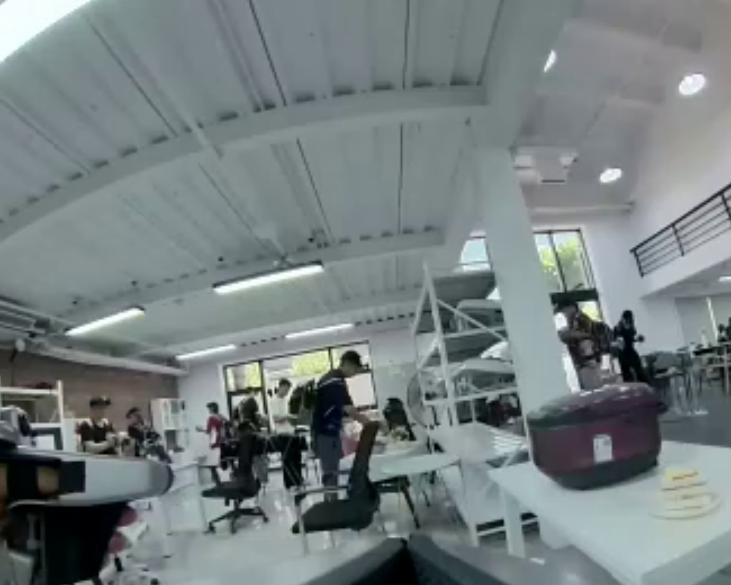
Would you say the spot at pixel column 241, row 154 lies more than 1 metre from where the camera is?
Yes.

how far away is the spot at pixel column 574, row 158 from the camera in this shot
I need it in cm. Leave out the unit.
711.5

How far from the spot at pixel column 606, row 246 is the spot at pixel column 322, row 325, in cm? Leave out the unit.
691.2

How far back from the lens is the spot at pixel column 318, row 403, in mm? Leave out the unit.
2802

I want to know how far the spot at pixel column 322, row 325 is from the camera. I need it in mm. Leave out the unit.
5599

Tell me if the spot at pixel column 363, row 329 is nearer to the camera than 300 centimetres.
No.

